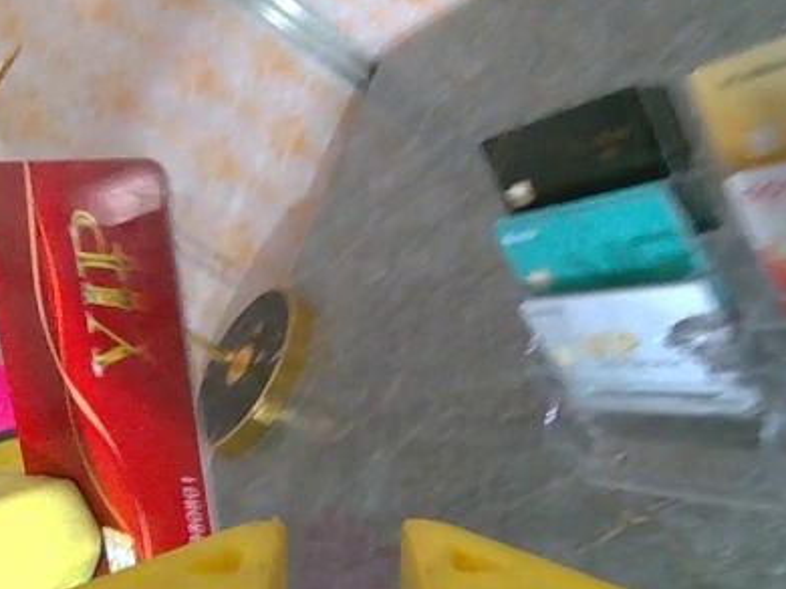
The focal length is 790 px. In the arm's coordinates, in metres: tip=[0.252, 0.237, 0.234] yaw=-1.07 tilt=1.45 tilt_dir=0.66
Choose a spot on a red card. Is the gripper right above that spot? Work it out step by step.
Red card: at (95, 349)
Going straight down, the gripper lands: below the image
Gap right in the image ≈ -0.036 m
Gap up in the image ≈ 0.047 m
Image right, in the arm's axes = (cos(yaw), sin(yaw)) = (cos(-1.07), sin(-1.07)) = (0.480, -0.877)
Image up, in the arm's axes = (-sin(yaw), cos(yaw)) = (0.877, 0.480)
Move = gap right × image right + gap up × image up = -0.036 × (0.480, -0.877) + 0.047 × (0.877, 0.480) = (0.024, 0.054) m
Target = tip + move = (0.252, 0.237) + (0.024, 0.054) = (0.276, 0.291) m
Distance to move = √(0.024² + 0.054²) = 0.059 m
Lined up (within 0.02 m)? 0.059 ≥ 0.02, so no
